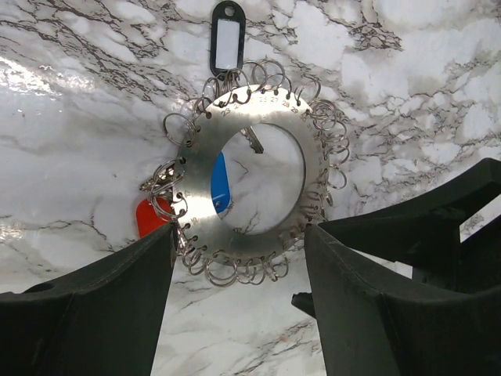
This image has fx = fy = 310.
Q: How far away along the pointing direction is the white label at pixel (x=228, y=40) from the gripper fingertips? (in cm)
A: 12.2 centimeters
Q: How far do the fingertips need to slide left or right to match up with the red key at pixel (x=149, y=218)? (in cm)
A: 6.0 centimeters to the left
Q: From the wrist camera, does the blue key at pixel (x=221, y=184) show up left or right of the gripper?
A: Left
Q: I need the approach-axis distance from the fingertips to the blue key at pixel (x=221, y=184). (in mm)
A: 64 millimeters
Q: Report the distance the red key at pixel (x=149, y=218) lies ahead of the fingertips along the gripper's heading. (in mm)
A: 33 millimeters
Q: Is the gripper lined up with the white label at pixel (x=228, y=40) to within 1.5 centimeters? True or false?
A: False
